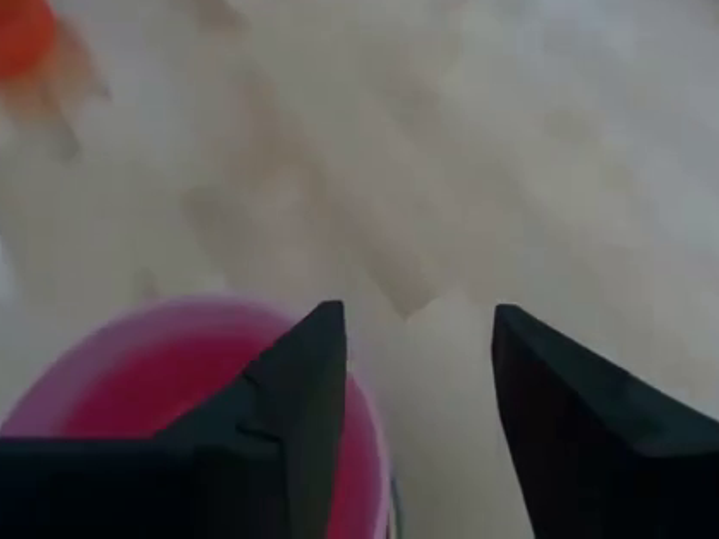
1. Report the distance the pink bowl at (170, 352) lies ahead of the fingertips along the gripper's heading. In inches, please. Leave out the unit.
4.6
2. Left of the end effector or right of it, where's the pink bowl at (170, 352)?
left
